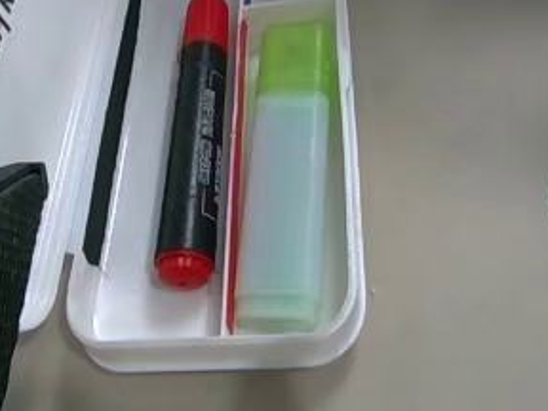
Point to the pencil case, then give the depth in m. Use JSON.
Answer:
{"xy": [27, 44], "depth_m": 0.203}

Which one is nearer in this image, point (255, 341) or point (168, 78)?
point (255, 341)

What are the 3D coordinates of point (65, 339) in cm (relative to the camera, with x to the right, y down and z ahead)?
(-6.4, 4.1, 22.9)

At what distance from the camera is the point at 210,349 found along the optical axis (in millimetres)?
199

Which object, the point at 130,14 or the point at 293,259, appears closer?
the point at 293,259

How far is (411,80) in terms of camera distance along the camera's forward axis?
10.15 inches

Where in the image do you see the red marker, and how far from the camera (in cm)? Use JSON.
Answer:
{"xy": [191, 139], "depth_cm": 22.3}

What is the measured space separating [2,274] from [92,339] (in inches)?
4.95

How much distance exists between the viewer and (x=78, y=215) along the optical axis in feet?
0.69

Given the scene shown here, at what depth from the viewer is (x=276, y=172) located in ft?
0.70

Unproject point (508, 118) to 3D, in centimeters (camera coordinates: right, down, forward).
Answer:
(7.6, -2.8, 24.3)

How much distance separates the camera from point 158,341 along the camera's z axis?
0.656ft

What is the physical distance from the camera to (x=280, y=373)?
21.1cm

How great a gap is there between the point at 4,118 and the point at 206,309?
0.07 m

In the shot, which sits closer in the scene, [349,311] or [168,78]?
[349,311]

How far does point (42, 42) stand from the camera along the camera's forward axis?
0.690 ft

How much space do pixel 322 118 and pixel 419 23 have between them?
73 millimetres

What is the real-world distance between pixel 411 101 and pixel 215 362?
0.11 meters

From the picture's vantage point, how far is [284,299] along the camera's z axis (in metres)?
0.20
